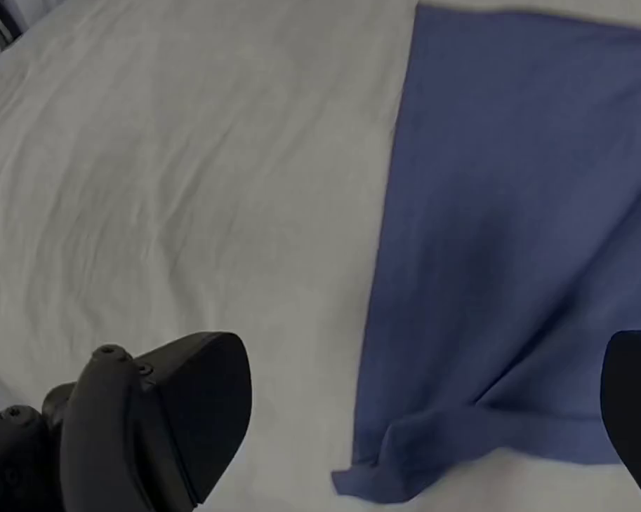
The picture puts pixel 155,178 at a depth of 344 millimeters.
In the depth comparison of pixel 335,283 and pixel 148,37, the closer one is pixel 335,283.
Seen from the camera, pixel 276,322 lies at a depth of 258 millimeters.
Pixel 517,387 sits 201 millimeters from the camera.
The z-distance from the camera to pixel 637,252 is 212 millimeters.
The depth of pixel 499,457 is 191 millimeters.
